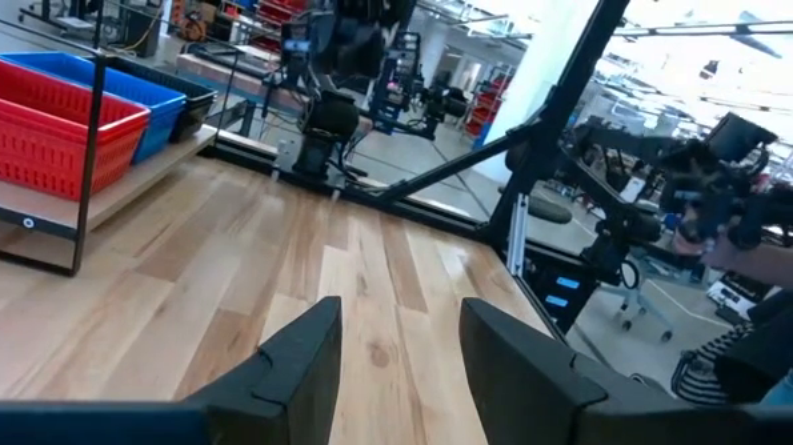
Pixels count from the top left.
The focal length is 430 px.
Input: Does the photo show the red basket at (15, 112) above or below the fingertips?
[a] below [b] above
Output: b
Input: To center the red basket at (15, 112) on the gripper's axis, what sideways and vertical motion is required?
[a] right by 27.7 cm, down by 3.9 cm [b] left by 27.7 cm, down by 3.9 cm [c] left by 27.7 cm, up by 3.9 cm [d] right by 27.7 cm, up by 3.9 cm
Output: c
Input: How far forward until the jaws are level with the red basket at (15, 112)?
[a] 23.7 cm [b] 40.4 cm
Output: a
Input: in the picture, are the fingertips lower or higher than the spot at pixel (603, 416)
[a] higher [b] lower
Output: a
